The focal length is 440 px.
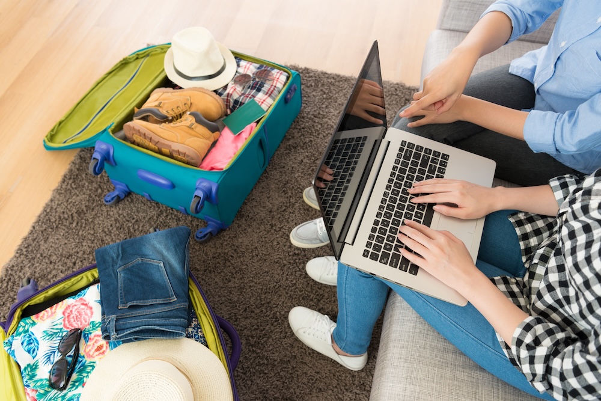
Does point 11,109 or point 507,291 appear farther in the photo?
point 11,109

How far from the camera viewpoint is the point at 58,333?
0.99m

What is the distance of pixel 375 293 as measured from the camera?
979 millimetres

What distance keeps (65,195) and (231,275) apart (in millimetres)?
675

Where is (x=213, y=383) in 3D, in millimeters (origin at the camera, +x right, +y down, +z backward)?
(-184, 385, -927)

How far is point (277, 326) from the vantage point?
1.32 metres

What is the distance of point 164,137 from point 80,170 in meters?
0.49

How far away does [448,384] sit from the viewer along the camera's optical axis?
2.86 ft

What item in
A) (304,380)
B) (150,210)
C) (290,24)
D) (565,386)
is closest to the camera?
(565,386)

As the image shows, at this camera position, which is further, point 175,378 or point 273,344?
point 273,344

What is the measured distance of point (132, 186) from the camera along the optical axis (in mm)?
1484

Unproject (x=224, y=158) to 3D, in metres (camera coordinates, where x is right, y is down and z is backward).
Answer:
(-0.24, -0.13, -1.39)

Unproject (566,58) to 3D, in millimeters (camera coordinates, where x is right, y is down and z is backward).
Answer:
(582, -311, -962)

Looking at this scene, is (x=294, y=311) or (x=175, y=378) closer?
(x=175, y=378)

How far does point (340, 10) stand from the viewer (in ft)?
6.82

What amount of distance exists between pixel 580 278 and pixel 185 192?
1037 mm

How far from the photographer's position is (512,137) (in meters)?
1.07

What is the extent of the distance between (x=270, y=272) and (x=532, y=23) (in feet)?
3.27

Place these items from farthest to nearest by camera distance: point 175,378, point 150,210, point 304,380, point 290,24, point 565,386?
point 290,24 > point 150,210 > point 304,380 > point 175,378 > point 565,386

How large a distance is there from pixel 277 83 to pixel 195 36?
1.02 feet

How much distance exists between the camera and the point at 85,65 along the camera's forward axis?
189cm

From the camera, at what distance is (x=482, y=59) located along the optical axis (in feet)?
4.41

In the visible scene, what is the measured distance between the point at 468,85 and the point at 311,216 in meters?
0.64
